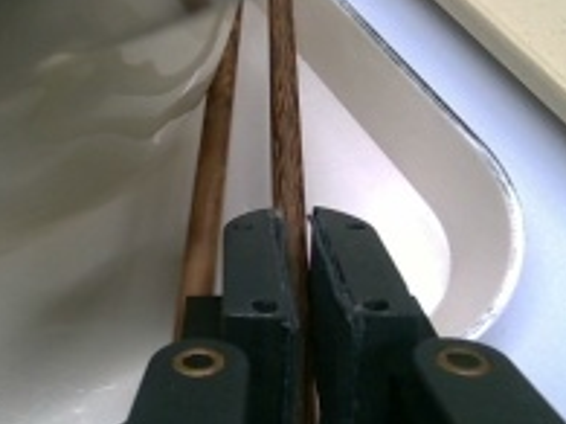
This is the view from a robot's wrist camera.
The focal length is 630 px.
Tell me the distance from the viewpoint to the white rectangular dish at column 396, row 123. Give it in cm.
14.3 cm.

The spot at column 349, row 169 — depth, in cm?
14.3 cm.

Tell me how far into the scene the spot at column 515, row 402 sits, measured from the camera. Give it in cm.
6.5 cm.

